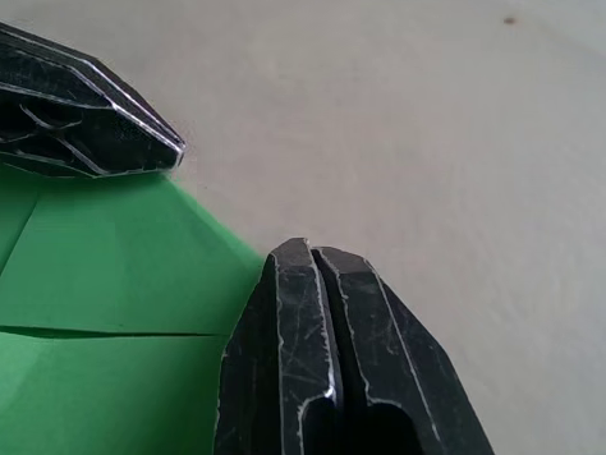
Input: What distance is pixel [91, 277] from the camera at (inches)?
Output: Around 3.9 in.
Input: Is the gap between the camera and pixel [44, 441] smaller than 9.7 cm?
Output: yes
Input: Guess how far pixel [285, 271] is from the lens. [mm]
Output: Pixel [285, 271] sits about 77 mm away.
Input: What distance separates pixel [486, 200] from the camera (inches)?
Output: About 4.7 in.
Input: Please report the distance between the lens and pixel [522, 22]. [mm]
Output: 163 mm.
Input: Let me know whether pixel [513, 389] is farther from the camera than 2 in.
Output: yes
